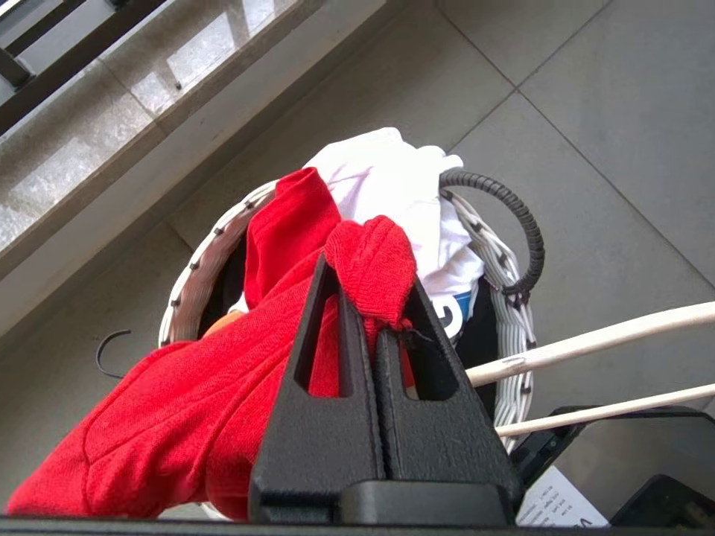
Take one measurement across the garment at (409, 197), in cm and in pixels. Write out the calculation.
Physical size ~ 17.7 cm
Edges: (355, 137), (480, 276)
Size in the image = sqrt((480 - 355)**2 + (276 - 137)**2) = 187 px
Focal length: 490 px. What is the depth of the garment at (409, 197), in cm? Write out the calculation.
Distance = focal length * physical size / size in the image = 490 * 17.7 / 187 = 46.4 cm
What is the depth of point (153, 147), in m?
0.575
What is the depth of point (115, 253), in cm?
78.0
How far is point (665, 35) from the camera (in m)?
0.872
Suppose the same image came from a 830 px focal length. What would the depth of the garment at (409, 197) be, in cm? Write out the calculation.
Distance = focal length * physical size / size in the image = 830 * 17.7 / 187 = 78.6 cm
